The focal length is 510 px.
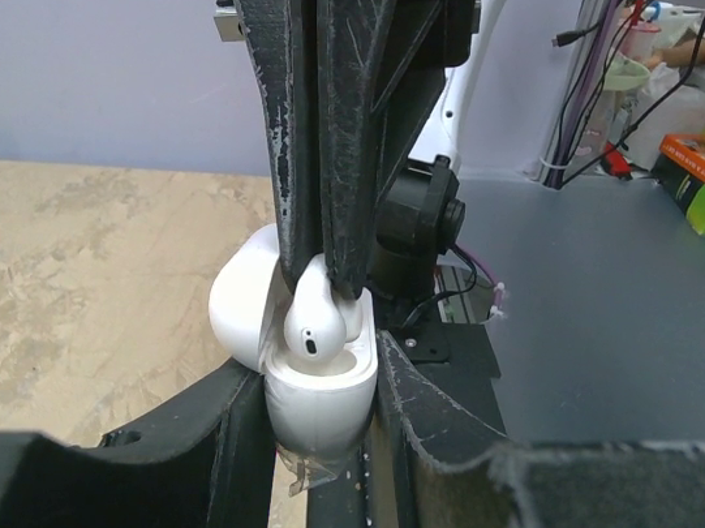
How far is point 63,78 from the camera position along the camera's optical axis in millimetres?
666

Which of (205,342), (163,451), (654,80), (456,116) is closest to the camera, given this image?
(163,451)

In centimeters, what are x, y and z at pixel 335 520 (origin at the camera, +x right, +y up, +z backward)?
(-1.1, -17.1, -33.8)

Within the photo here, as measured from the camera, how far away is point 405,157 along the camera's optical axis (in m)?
0.133

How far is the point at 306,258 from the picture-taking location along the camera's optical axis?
10.9cm

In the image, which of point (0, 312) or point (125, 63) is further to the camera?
point (125, 63)

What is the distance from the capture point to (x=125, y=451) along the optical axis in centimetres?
6.3

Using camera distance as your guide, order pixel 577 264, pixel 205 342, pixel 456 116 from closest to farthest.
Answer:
pixel 456 116 → pixel 205 342 → pixel 577 264

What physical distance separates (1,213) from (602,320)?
670 mm

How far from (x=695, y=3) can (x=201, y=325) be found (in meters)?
0.700

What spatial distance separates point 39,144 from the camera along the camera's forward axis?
719 millimetres

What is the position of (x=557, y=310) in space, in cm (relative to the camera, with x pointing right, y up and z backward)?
(20.8, -4.8, -51.5)

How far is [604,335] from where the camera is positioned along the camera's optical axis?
49.2cm

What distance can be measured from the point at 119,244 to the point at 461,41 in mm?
503

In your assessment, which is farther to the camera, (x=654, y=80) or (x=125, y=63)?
(x=654, y=80)

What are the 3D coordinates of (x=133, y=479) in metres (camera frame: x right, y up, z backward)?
(-0.019, -0.018, -0.043)

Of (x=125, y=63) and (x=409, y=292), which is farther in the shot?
(x=125, y=63)

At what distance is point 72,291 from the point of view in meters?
0.488

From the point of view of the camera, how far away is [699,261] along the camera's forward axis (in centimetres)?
61.0

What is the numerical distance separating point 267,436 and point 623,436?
38.6 cm

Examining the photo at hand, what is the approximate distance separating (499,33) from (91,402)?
2.010 feet

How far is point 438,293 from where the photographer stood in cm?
50.6

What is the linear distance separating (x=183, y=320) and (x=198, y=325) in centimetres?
1.6
